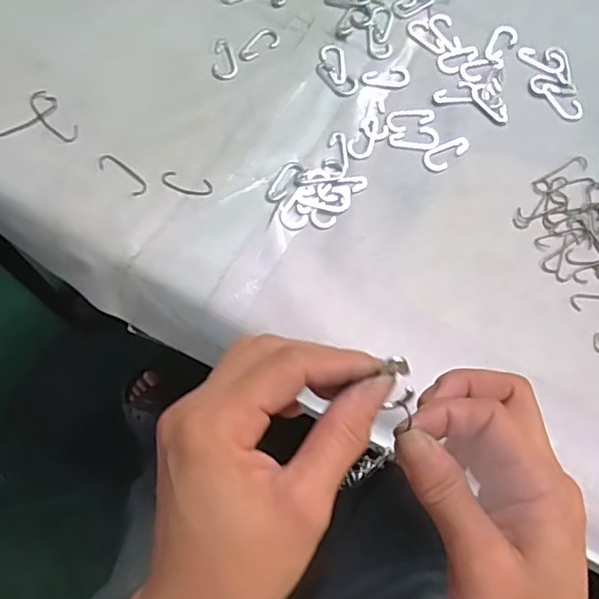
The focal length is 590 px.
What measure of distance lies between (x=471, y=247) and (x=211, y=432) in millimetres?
269

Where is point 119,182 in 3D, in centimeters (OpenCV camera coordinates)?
(-12.5, -8.1, 40.9)

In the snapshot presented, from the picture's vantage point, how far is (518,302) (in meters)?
0.394

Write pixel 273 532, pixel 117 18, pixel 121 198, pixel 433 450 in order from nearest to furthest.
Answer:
1. pixel 273 532
2. pixel 433 450
3. pixel 121 198
4. pixel 117 18

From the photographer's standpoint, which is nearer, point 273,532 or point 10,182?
point 273,532

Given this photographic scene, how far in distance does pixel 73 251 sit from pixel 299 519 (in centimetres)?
27.6

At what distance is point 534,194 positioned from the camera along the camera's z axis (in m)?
0.423

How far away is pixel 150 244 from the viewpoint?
1.279 feet

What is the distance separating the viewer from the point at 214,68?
447mm

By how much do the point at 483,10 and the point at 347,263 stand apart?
25.6 centimetres

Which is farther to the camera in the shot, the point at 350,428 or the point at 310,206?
the point at 310,206

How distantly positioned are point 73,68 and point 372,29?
0.758 ft

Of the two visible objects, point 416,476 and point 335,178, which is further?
point 335,178

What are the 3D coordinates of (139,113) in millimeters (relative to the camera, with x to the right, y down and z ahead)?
(-116, -135, 425)

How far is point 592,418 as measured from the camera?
0.370 metres

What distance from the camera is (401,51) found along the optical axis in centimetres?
45.9

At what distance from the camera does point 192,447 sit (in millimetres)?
197

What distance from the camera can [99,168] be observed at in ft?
1.349

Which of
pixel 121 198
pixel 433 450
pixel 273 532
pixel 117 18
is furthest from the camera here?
pixel 117 18

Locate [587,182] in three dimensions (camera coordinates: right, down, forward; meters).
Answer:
(0.209, -0.085, 0.427)

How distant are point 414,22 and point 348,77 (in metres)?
0.078

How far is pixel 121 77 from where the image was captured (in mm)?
431

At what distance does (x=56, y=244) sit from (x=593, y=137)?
399 mm
